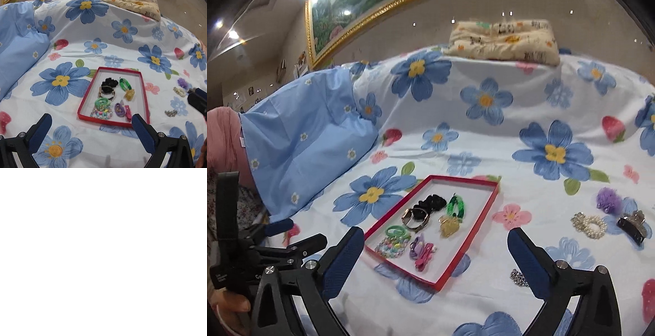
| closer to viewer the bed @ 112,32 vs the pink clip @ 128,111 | pink clip |
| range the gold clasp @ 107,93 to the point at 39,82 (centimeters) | 31.2 |
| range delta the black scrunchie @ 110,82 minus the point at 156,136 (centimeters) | 33.2 |
